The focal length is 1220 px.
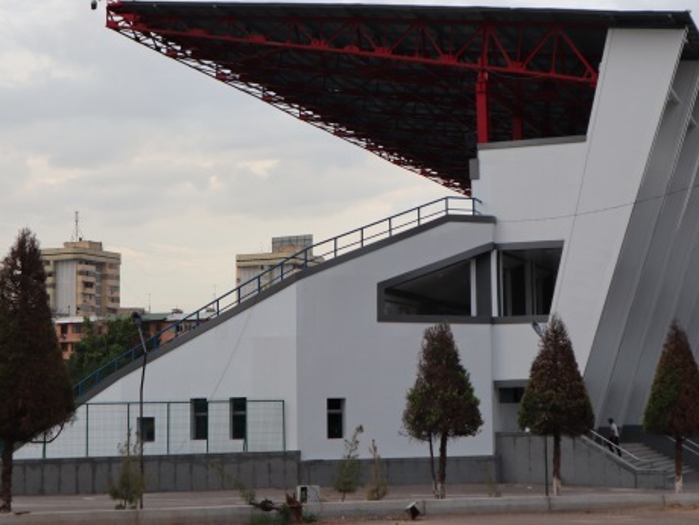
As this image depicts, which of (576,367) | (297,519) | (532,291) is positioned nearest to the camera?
(297,519)

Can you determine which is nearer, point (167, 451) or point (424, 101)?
point (167, 451)

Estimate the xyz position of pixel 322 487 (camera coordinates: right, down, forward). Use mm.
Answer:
(-779, 6601, 35950)

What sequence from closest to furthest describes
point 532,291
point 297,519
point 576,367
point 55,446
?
point 297,519
point 576,367
point 55,446
point 532,291

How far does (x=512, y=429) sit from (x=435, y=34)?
13.4 meters

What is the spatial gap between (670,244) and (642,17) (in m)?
8.65

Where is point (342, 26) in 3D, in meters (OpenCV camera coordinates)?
(-0.23, -8.01, 41.52)

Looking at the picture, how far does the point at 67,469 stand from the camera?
35475 millimetres

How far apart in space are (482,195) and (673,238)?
686 centimetres

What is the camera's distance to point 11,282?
1114 inches

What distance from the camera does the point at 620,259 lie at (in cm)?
3752

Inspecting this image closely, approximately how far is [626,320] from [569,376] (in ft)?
31.2

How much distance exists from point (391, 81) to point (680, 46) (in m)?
13.3

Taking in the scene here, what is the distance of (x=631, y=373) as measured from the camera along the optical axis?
140 feet

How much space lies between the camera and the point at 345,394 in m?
37.3

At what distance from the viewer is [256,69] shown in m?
47.8

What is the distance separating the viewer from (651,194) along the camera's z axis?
125 ft

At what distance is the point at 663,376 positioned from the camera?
103 feet

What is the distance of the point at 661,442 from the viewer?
145ft

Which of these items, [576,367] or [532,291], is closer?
[576,367]

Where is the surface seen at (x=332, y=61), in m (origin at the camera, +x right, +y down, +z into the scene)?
(-0.65, -7.52, 45.78)

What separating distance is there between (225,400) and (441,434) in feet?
32.0

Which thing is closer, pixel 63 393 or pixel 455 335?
pixel 63 393
